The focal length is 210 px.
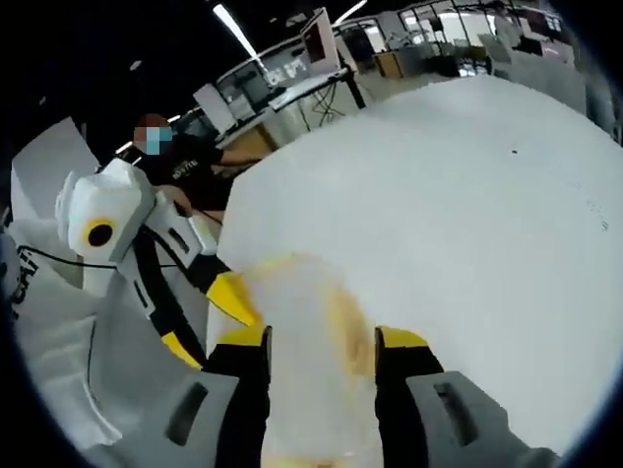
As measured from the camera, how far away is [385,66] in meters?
3.503

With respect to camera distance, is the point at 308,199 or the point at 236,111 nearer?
the point at 308,199

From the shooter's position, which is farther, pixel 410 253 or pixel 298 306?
pixel 298 306

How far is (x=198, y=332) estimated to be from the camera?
28.8 cm

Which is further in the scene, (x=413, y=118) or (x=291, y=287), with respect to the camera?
(x=413, y=118)

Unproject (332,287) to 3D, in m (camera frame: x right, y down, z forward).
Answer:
(0.023, 0.060, 0.228)

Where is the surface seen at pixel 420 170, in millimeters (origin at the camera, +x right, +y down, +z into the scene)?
(169, -99, 282)

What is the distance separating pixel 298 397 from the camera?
6.23 inches

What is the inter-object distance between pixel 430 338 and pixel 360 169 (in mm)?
294

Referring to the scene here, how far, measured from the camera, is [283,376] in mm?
180

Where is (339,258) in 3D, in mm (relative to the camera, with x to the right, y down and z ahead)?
(33, 30, 250)

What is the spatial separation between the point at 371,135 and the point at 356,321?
40.7 centimetres

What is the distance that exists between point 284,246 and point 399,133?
1.109 feet

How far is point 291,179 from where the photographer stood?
1.469 ft

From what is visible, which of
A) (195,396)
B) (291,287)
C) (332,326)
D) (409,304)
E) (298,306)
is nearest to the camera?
(195,396)

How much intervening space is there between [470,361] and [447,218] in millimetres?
163

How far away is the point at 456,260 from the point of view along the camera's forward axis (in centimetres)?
17.5

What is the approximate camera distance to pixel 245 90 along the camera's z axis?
11.314 ft

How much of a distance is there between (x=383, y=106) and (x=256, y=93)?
4.174 meters

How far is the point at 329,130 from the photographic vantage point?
1.870 feet

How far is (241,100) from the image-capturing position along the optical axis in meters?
3.549

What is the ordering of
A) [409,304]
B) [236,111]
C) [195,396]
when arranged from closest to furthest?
[195,396], [409,304], [236,111]

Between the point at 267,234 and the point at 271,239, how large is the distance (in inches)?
0.79
